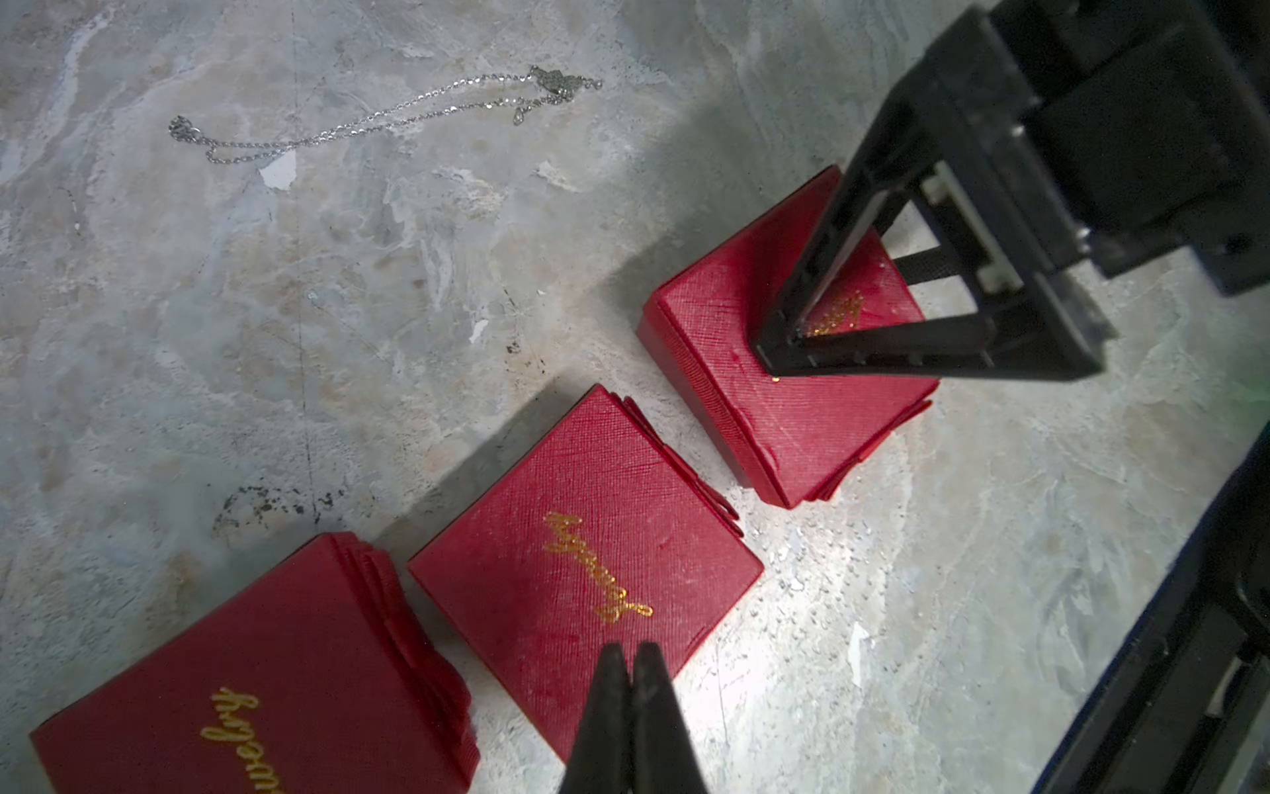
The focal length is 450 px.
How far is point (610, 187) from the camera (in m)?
0.216
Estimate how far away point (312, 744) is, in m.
0.127
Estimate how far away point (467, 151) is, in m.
0.211
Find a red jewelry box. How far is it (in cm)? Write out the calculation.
Location: (597, 550)
Edge pixels: (502, 478), (680, 668)
Size in pixels = sqrt((680 - 502)**2 + (668 - 478)**2) = 260 px
True size ~ 8.1 cm
Distance = focal length * true size / size in pixels = 450 * 8.1 / 260 = 14.0 cm
